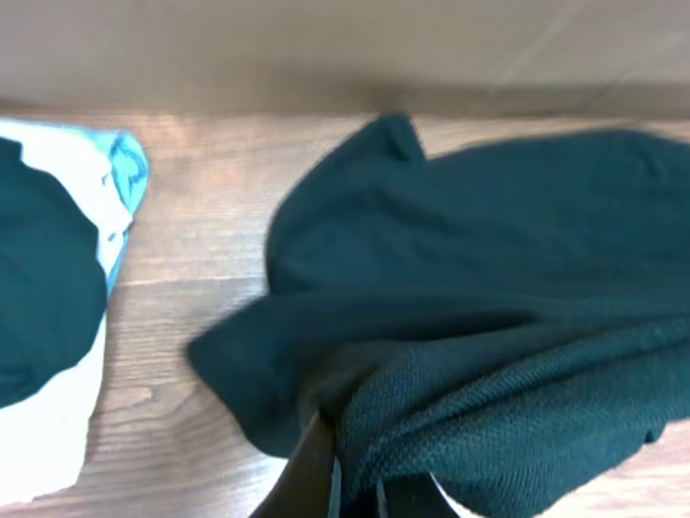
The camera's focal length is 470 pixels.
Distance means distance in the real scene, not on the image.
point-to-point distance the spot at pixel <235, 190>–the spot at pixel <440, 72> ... 0.216 meters
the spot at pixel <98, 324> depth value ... 0.331 meters
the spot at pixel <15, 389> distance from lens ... 0.298 meters
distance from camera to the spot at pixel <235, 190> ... 0.448 meters
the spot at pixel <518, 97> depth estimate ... 0.464 meters
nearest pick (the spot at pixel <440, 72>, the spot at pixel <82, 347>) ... The spot at pixel <82, 347>
